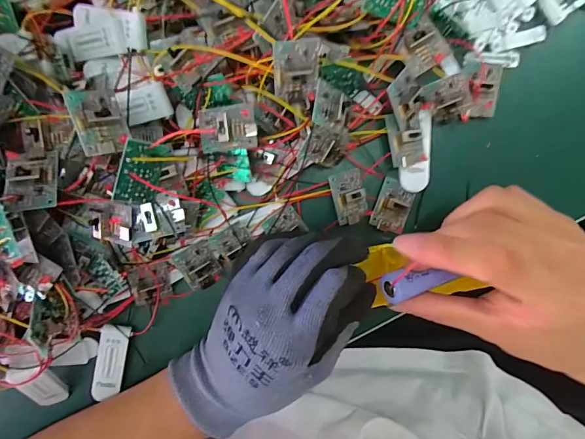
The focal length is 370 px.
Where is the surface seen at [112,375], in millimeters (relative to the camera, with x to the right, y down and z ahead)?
(-133, 115, 275)

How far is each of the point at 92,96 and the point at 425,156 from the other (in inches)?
8.21

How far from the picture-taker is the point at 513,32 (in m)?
0.26

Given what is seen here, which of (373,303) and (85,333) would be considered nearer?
(373,303)

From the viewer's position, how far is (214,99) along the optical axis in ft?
0.73

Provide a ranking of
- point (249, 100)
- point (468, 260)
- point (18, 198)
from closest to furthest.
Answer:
point (468, 260)
point (18, 198)
point (249, 100)

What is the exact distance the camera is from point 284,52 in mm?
205

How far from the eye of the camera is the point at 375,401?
1.278 feet

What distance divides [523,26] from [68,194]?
315 millimetres

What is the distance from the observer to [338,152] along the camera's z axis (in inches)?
9.87

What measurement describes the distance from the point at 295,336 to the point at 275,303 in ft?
0.07

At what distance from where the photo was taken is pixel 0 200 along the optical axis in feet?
0.62

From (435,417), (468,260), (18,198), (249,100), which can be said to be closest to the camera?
(468,260)

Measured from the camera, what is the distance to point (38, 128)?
20.4 centimetres

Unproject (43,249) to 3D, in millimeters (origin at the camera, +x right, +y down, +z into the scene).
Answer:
(-145, 17, 217)

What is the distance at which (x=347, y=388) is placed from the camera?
0.39 metres

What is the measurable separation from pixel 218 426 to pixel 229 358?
0.176 ft

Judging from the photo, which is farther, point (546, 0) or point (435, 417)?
point (435, 417)

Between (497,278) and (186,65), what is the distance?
19.6cm

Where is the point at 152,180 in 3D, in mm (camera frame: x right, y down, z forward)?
(-79, -22, 211)

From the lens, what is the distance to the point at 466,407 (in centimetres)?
35.3

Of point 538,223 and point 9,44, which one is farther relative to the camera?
point 9,44
